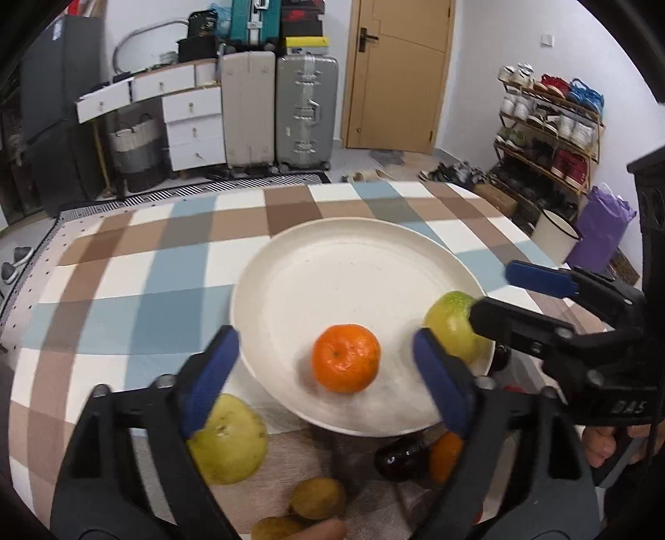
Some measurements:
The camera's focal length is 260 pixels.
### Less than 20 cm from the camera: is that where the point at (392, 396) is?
Yes.

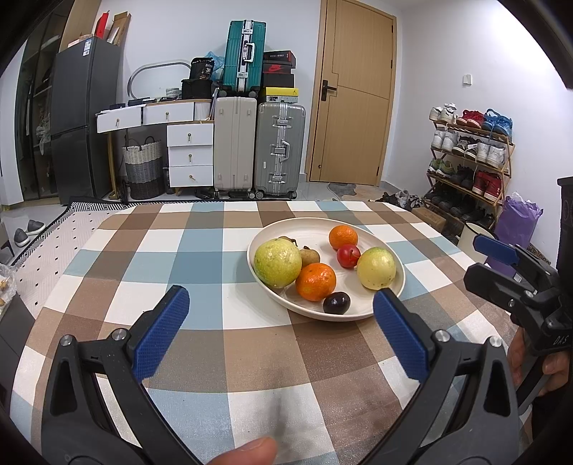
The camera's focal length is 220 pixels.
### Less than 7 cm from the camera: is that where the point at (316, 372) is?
No.

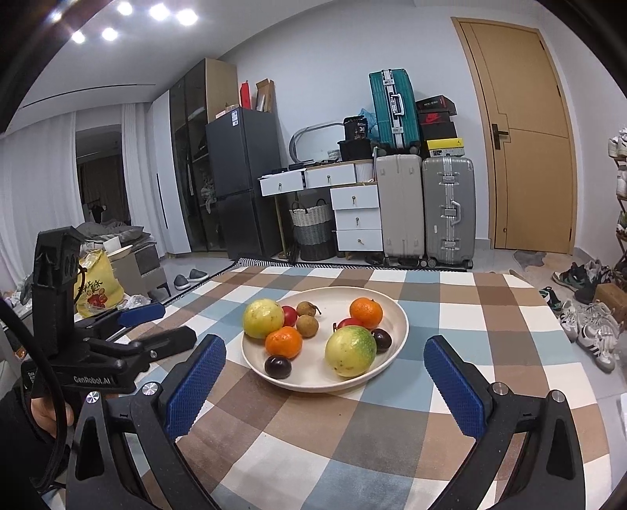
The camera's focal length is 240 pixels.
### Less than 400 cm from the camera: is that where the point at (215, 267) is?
Yes.

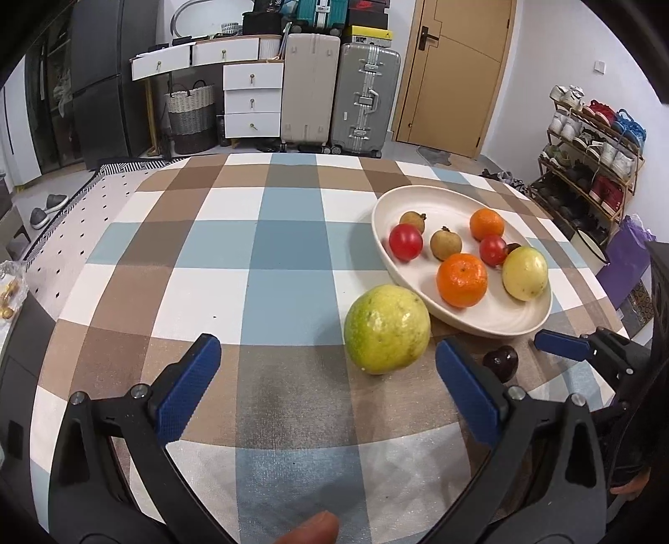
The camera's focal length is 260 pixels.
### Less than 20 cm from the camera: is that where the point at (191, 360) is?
Yes.

